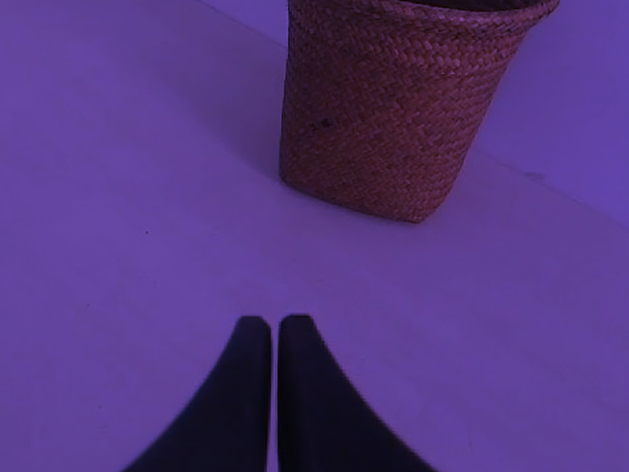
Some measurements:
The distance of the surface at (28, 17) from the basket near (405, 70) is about 619mm.
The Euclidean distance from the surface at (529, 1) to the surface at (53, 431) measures 528mm.
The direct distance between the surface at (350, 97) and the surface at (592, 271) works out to 297mm.
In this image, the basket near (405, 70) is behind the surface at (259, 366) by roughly 438mm.
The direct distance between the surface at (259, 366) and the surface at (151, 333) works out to 454mm.
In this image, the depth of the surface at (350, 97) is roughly 568mm.
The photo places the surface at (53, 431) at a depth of 459mm.
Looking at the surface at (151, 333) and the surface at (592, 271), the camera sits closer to the surface at (151, 333).
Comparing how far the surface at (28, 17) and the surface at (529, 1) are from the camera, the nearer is the surface at (529, 1).
